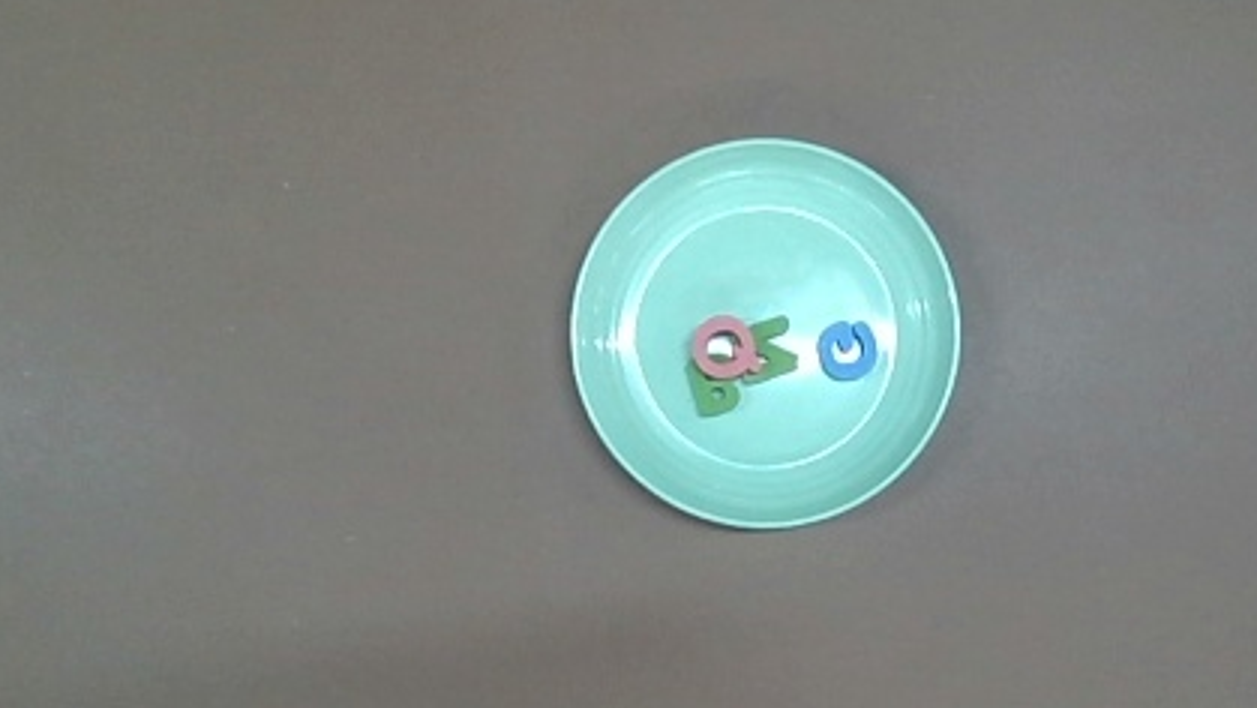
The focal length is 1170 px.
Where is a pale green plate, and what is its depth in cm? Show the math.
Position in the image: (754, 232)
Endpoints: (571, 334), (958, 334)
Size in pixels = 958 - 571 = 387 px
True size: about 19.7 cm
Distance = focal length * true size / size in pixels = 1170 * 19.7 / 387 = 59.6 cm
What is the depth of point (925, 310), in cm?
59.8
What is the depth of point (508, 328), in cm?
61.2
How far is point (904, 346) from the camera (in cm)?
60.2
